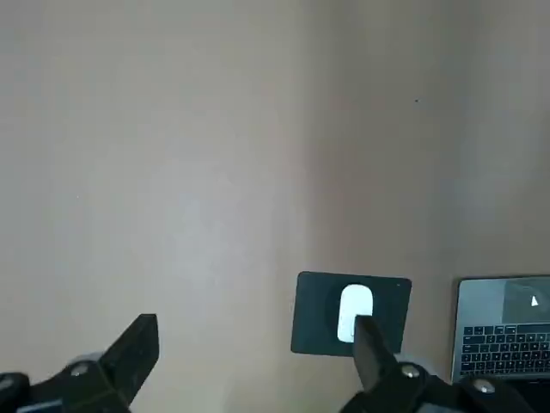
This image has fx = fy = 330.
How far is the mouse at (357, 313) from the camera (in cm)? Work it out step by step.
Physical size ~ 5.7 cm
Edge pixels: (340, 312), (370, 315)
Size in pixels = sqrt((370 - 340)**2 + (315 - 312)**2) = 30 px
Distance = focal length * physical size / size in pixels = 330 * 5.7 / 30 = 62.7 cm
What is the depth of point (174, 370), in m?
0.629
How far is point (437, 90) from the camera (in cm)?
54.0
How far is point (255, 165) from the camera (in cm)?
55.9
